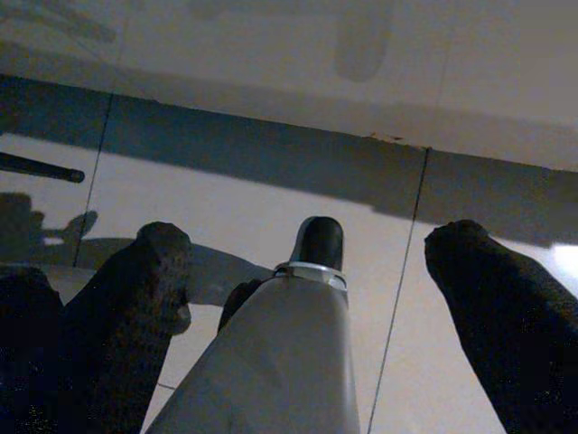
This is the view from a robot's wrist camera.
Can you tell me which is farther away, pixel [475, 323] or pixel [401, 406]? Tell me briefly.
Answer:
Pixel [401, 406] is the more distant one.
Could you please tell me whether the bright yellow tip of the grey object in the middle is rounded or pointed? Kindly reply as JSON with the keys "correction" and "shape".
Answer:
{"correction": "The tip is black, not bright yellow.", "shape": "rounded"}
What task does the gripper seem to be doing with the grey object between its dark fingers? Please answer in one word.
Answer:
Grasping
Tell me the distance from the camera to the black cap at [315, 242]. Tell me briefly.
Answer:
About 55.8 centimetres.
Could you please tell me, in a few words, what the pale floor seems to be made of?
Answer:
Ceramic or stone tiles
